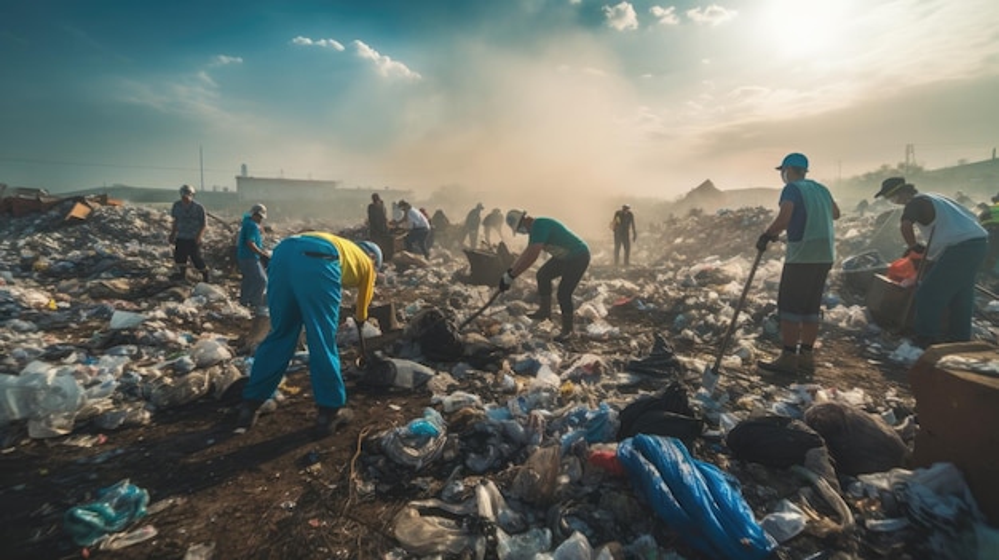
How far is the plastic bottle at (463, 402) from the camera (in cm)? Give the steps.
Endpoints: (440, 404), (480, 397)
Physical size ≈ 31.5 cm
Size in pixels = √((480 - 440)² + (404 - 397)²) = 41 px
Focal length ≈ 400 px
Depth = focal length · physical size / size in pixels = 400 · 31.5 / 41 = 307.3 cm
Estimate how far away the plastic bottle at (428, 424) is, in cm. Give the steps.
Endpoints: (406, 425), (445, 425)
Physical size ≈ 24.6 cm
Size in pixels = 445 - 406 = 39 px
Depth = focal length · physical size / size in pixels = 400 · 24.6 / 39 = 252.3 cm
